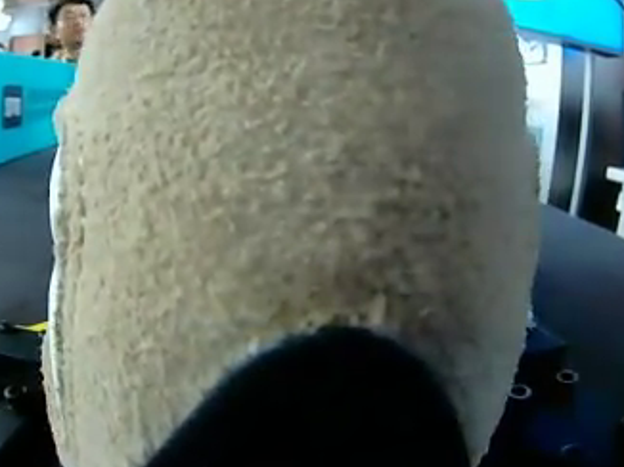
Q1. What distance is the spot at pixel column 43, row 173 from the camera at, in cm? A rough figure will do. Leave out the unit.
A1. 37

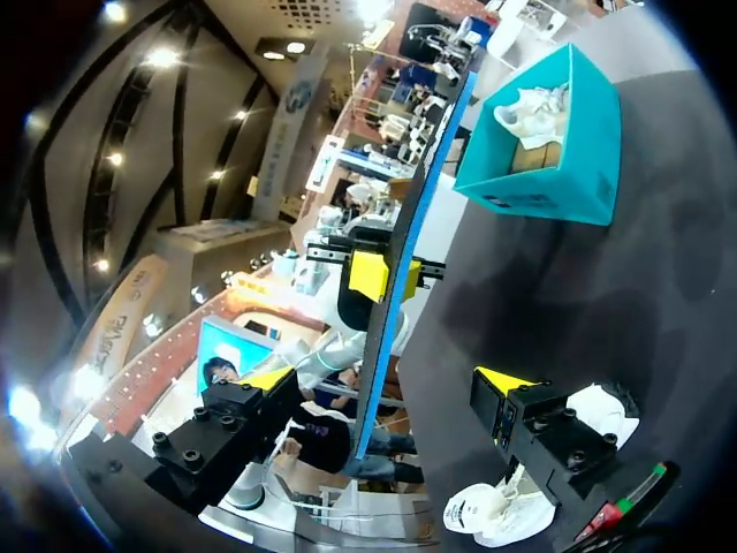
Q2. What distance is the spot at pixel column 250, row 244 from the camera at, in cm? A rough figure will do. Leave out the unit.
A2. 558

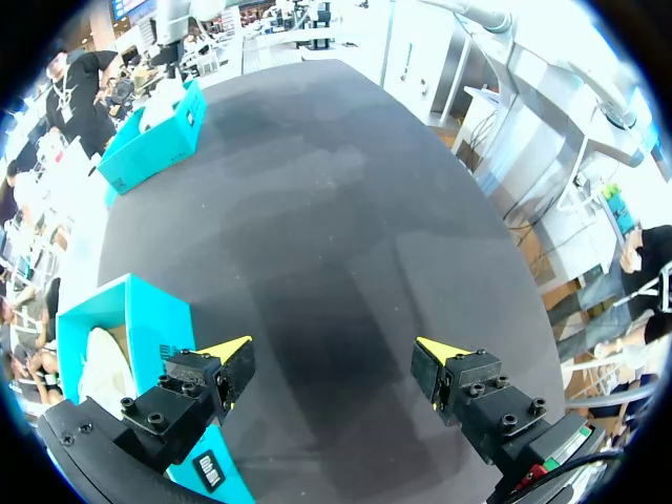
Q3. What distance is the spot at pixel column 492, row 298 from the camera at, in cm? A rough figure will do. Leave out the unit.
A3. 32

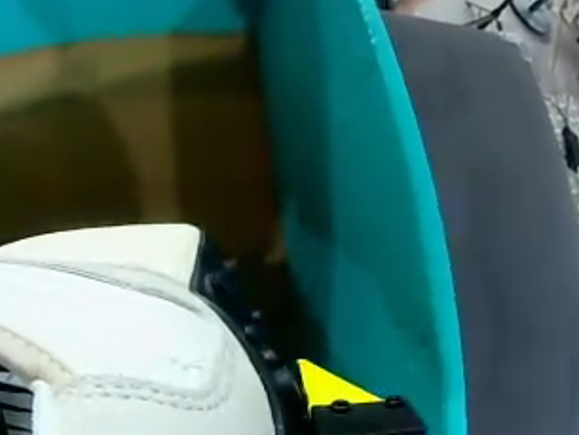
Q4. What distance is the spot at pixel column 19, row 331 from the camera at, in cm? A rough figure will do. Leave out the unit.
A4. 6

